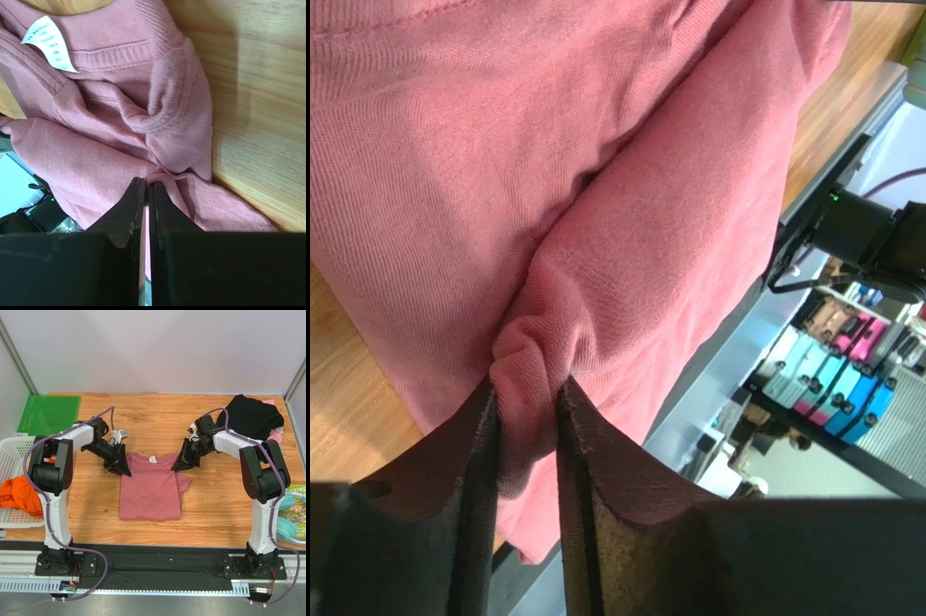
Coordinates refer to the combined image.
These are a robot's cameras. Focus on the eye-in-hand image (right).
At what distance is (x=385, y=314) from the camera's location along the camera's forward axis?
119 millimetres

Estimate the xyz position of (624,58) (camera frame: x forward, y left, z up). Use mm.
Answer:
(148, -1, 66)

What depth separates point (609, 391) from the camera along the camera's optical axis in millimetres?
190

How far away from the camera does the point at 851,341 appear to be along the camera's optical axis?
4.294 meters

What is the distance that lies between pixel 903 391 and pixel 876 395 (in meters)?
0.459

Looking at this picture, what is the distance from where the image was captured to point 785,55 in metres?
0.193

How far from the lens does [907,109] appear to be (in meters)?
0.750

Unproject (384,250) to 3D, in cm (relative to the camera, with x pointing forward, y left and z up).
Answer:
(10.8, 4.8, 1.2)

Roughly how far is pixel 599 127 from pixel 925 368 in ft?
15.752

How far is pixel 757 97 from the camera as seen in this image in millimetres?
183

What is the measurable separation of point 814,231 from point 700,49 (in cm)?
43.2

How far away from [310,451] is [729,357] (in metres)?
0.599

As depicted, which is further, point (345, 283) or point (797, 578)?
point (345, 283)

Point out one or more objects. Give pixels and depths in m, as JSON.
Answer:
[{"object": "rose cloth", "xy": [492, 167], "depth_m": 0.125}]

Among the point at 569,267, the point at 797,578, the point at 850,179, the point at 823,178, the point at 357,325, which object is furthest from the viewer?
the point at 850,179

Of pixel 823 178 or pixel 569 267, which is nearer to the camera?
pixel 569 267

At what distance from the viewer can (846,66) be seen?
409mm

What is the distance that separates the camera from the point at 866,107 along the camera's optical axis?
56.9 centimetres
